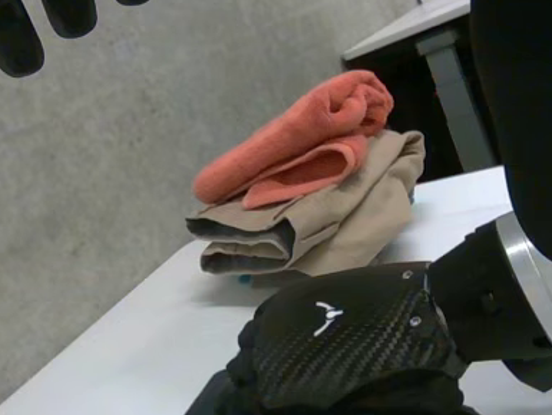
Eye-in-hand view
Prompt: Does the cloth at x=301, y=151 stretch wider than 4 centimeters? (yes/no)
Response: yes

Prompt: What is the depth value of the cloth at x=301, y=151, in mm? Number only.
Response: 594

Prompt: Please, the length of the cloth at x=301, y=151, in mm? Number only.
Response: 203

